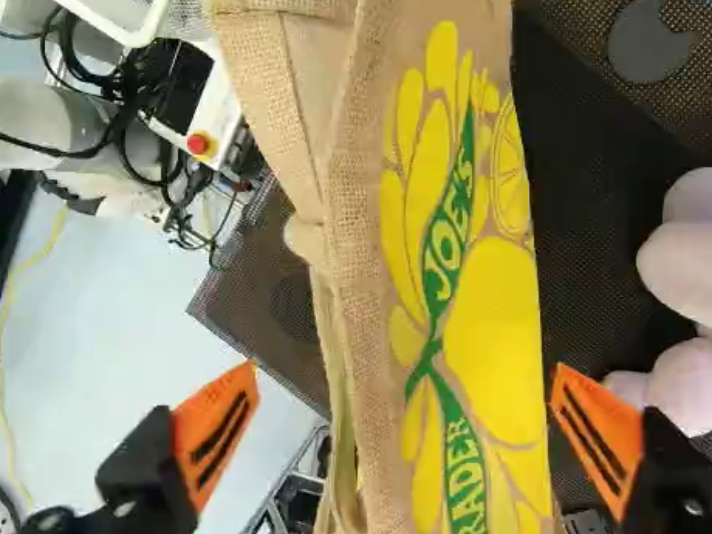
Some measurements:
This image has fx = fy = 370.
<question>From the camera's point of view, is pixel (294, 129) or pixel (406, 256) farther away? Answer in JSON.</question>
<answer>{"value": "pixel (406, 256)"}</answer>
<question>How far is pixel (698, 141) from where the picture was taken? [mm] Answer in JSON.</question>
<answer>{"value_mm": 333}</answer>
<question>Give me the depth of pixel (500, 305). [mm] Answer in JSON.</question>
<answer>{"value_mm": 292}</answer>
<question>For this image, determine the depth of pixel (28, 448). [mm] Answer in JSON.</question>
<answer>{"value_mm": 1650}</answer>
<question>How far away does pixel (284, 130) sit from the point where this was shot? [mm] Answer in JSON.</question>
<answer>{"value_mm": 162}</answer>
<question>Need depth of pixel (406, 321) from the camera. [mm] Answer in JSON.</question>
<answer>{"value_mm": 192}</answer>
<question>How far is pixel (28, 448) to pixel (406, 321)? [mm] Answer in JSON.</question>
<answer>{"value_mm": 2135}</answer>
